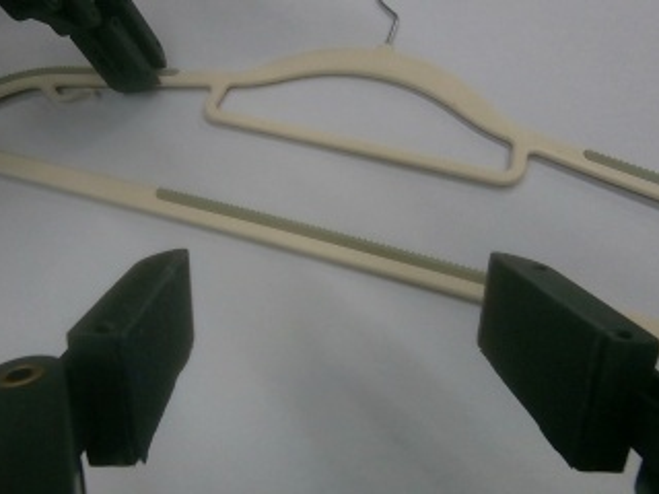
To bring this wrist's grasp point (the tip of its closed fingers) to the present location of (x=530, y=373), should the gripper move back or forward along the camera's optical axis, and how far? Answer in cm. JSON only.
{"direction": "back", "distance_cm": 2.6}

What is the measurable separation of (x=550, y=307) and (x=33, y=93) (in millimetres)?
265

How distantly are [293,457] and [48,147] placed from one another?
186mm

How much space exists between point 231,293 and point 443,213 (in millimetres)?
96

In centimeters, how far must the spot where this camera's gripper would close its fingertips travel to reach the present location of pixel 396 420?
7.1

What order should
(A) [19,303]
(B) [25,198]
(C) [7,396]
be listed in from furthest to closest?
(B) [25,198] > (A) [19,303] > (C) [7,396]

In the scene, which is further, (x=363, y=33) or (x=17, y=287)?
(x=363, y=33)

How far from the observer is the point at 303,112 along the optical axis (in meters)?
0.224

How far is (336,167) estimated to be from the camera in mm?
207

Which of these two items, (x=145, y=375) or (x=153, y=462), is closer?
(x=145, y=375)

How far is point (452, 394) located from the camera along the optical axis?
0.159m

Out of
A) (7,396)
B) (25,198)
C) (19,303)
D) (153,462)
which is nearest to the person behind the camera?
(7,396)

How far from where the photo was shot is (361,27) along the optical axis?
0.255 metres

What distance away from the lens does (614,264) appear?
0.185 meters

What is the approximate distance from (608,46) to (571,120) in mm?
63

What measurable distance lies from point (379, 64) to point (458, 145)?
65mm

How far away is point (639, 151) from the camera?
8.40 inches

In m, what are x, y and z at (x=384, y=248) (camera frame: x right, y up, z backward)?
(0.022, 0.000, -0.187)

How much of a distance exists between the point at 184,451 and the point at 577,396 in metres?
0.123

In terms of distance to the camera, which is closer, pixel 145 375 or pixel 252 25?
pixel 145 375

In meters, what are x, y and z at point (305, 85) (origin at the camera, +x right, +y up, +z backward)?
(-0.013, 0.085, -0.233)

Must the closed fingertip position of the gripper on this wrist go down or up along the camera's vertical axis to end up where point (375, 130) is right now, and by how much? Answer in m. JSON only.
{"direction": "up", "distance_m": 0.063}

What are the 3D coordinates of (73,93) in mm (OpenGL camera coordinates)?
(-138, 83, -230)

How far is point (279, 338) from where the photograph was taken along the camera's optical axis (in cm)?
16.7

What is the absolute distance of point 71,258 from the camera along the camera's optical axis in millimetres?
181

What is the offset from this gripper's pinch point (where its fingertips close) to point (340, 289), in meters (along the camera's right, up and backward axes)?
(0.004, -0.010, -0.065)

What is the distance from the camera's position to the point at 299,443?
15.0 centimetres
